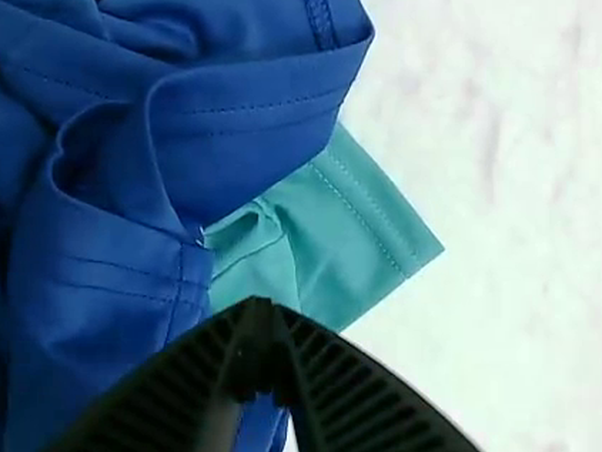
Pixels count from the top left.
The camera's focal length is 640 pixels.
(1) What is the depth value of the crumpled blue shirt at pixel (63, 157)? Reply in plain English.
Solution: It's 0.146 metres away.
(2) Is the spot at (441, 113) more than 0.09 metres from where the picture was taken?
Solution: yes
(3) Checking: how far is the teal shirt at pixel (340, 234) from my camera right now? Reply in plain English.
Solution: 0.214 metres, roughly.
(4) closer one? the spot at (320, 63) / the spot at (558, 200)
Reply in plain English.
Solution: The spot at (320, 63).
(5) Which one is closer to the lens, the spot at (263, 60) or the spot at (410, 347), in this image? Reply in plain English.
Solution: The spot at (263, 60), I think.
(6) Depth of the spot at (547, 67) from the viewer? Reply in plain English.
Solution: 0.205 metres or so.
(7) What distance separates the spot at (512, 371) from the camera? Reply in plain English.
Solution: 0.222 metres.
